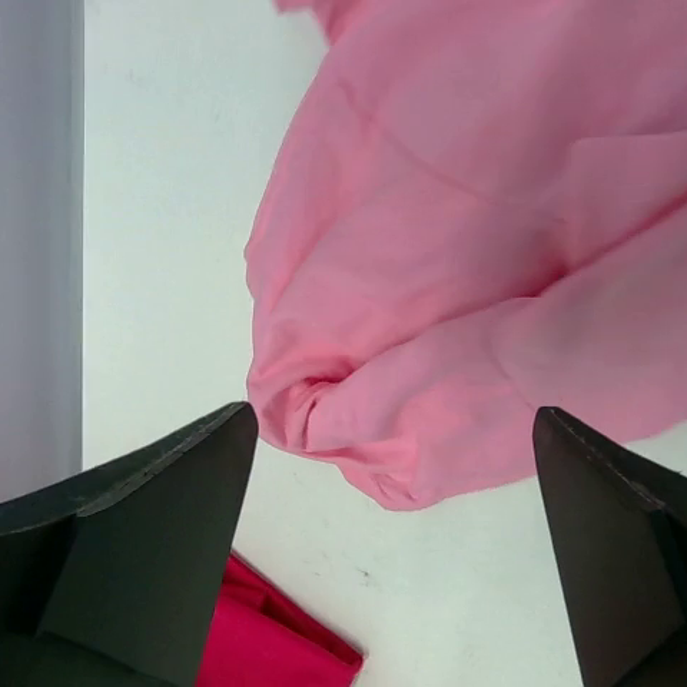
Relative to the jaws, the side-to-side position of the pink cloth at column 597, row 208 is 9.0 centimetres right.
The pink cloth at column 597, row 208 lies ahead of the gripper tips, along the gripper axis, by 13.7 centimetres.
